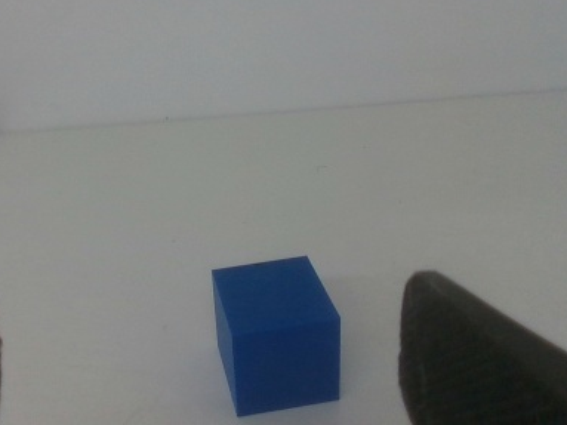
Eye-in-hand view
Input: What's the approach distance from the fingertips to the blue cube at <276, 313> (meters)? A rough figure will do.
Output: 0.15 m
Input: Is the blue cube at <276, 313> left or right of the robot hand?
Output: right
